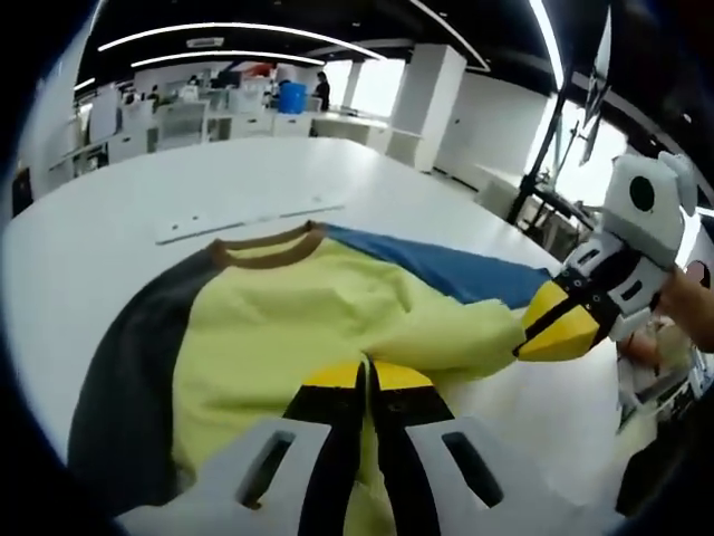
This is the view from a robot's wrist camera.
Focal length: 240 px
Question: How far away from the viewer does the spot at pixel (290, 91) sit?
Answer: Approx. 179.8 centimetres.

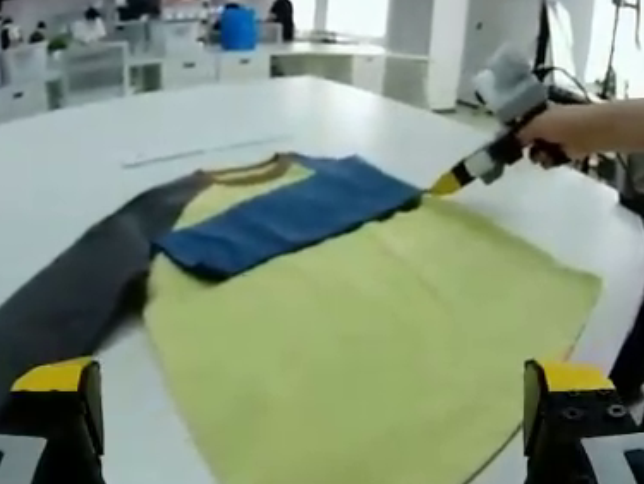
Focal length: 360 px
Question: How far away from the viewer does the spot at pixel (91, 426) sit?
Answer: Approx. 7.6 centimetres.

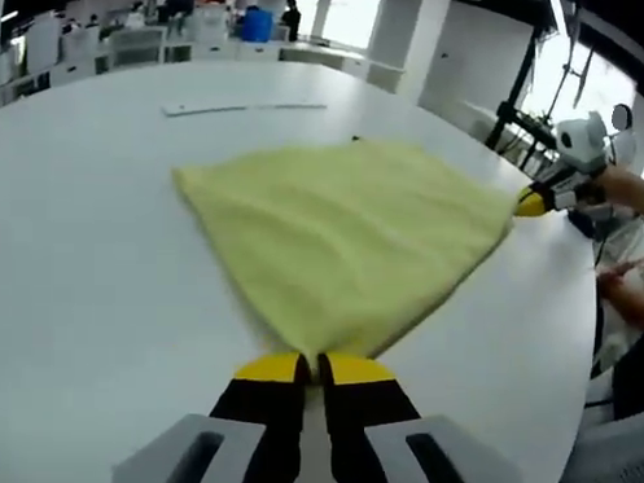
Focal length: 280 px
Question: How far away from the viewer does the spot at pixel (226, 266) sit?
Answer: Approx. 15.9 centimetres.

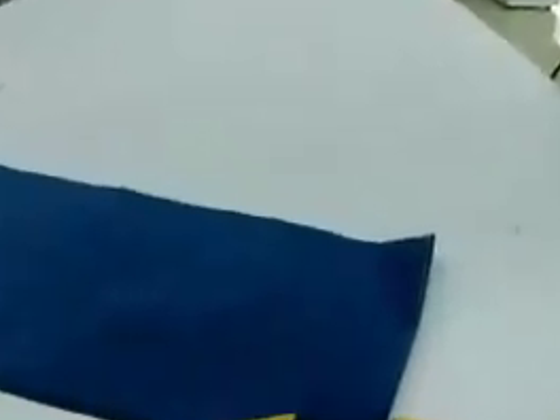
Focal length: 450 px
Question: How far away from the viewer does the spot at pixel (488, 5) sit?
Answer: Approx. 233.0 centimetres.

